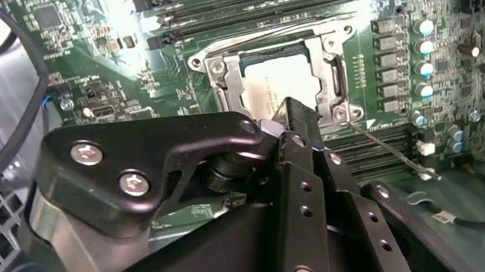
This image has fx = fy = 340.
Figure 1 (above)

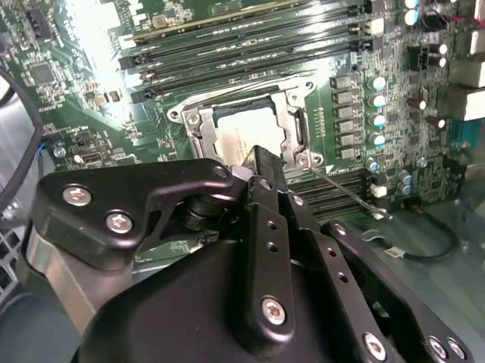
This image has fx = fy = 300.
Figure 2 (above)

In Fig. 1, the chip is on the left.
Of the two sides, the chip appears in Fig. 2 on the left.
